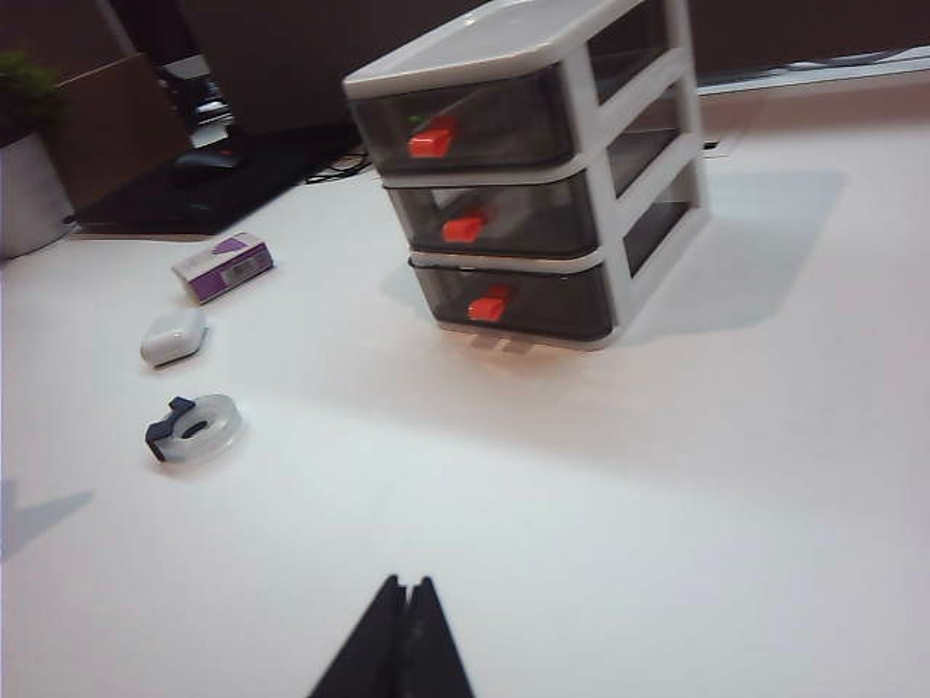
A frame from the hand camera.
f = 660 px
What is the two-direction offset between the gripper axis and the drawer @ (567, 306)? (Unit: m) Right: 0.054 meters, down: 0.083 meters.
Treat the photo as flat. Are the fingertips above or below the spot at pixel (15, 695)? Above.
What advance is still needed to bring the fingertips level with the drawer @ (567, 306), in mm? 249 millimeters.
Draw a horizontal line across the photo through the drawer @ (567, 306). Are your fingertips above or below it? Below.
